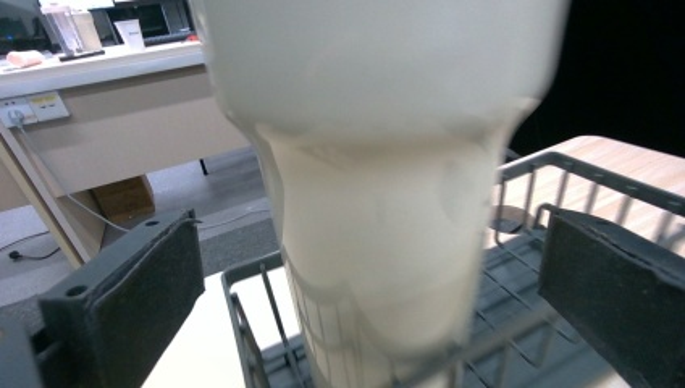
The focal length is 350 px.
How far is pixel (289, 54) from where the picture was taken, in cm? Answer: Pixel (289, 54) sits about 7.0 centimetres away.
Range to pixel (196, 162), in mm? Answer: 2171 millimetres.
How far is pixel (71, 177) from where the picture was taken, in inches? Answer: Approximately 48.4 inches.
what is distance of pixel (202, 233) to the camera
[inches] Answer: I'd say 59.2 inches.
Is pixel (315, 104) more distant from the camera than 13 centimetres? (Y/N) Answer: N
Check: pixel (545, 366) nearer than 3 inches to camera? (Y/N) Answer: N
